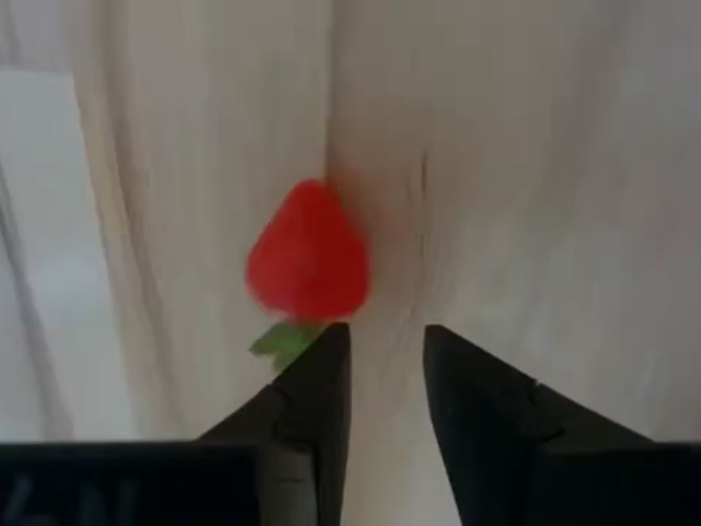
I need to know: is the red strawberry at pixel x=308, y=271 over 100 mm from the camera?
Yes

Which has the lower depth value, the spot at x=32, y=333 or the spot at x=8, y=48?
spot at x=8, y=48

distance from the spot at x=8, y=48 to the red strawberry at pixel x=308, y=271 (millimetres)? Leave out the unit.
136

